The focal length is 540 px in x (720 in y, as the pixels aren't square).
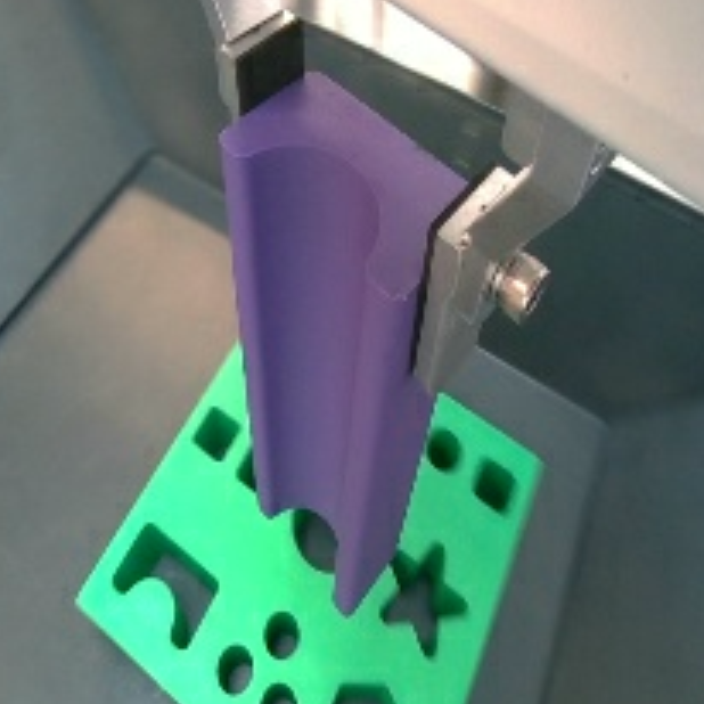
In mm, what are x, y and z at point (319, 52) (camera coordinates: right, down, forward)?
(-26, -181, 431)

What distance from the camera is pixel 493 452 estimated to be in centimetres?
38.7

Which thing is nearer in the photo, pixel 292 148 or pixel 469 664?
pixel 292 148

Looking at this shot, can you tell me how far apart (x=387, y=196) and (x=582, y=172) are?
0.147ft

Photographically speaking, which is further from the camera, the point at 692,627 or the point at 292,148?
the point at 692,627

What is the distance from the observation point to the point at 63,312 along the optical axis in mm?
469

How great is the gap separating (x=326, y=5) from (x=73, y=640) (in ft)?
1.515

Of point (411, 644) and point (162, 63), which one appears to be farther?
point (162, 63)

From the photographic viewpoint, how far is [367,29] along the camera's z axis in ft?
1.661

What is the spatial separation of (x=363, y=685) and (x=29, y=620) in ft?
0.784

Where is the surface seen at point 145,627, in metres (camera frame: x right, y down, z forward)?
(-0.128, 0.127, 0.319)

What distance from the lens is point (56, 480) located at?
40.5 centimetres

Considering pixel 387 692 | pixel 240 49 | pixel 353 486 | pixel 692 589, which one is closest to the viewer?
pixel 240 49

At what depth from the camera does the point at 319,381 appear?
190mm

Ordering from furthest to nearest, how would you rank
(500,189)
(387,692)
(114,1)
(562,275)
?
1. (114,1)
2. (562,275)
3. (387,692)
4. (500,189)

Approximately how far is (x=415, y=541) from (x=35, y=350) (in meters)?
0.347

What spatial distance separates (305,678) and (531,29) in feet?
1.003

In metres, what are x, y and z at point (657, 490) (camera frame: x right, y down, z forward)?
(0.222, 0.075, 0.394)

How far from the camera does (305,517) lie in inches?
15.68

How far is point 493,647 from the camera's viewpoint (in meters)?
0.377

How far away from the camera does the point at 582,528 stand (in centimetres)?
41.9

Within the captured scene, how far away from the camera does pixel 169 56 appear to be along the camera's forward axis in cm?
49.8

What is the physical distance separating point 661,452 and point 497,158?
0.675 ft
